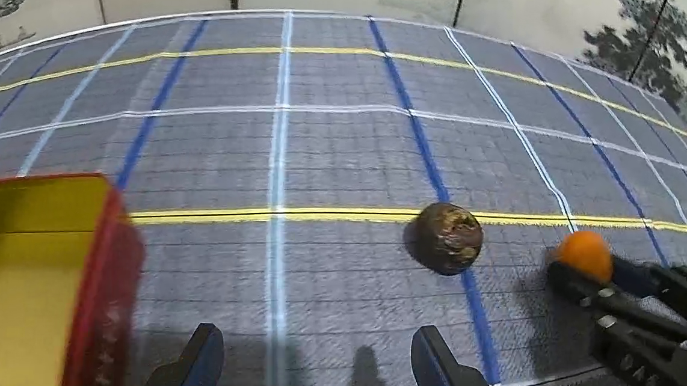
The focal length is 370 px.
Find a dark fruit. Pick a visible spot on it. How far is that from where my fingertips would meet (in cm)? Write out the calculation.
Where the fingertips would meet: at (313, 329), depth ≈ 13.1 cm
Dark fruit: at (446, 237), depth ≈ 17.7 cm
Forward = object depth − fingertip depth = 17.7 − 13.1 = 4.6 cm
Right of the fingertips ≈ 6.6 cm
Down from the fingertips ≈ -3.3 cm
Straight-line distance = √(forward² + right² + down²) = √(4.6² + 6.6² + (-3.3)²) = 8.7 cm
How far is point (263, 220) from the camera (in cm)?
20.5
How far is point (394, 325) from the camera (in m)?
0.172
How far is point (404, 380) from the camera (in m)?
0.155
